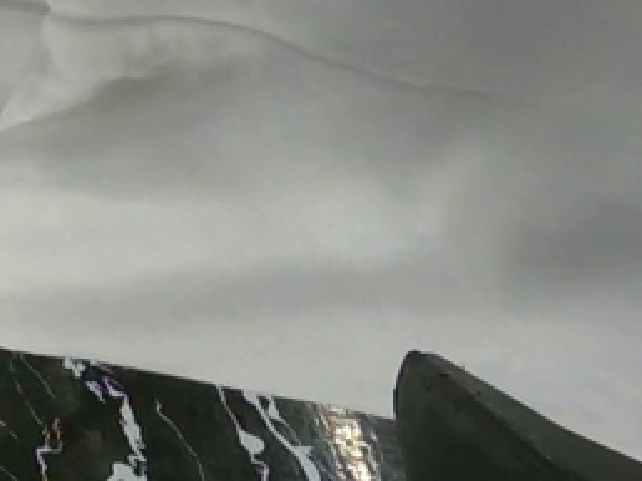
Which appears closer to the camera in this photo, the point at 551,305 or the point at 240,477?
the point at 551,305

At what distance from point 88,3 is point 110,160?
0.117ft

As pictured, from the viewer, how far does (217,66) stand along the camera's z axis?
6.84 inches

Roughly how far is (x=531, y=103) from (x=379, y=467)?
100 millimetres

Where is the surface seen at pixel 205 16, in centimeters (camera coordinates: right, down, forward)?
(-2.0, -3.9, 16.9)

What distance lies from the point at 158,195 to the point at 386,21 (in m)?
0.068

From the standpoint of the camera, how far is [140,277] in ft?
0.718

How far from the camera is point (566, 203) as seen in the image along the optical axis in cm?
16.1

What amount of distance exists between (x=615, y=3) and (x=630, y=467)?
0.217ft

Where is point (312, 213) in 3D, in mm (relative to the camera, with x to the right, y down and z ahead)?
(-2, -5, 185)

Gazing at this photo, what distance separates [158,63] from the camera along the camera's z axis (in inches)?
7.04

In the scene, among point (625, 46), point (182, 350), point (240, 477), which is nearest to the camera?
point (625, 46)

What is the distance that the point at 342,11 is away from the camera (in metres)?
0.157

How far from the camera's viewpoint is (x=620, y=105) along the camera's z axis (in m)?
0.147

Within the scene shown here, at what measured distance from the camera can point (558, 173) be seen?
0.520 feet

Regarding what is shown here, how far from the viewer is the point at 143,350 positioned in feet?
0.771

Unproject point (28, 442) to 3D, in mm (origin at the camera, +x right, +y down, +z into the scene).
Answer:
(-90, 63, 292)

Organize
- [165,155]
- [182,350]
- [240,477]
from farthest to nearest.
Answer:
[240,477], [182,350], [165,155]

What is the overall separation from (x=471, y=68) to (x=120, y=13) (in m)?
0.065

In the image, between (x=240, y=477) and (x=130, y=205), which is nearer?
(x=130, y=205)

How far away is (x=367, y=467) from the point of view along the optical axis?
0.732 feet

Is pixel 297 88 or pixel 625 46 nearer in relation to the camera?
pixel 625 46

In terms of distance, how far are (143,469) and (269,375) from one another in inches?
2.80
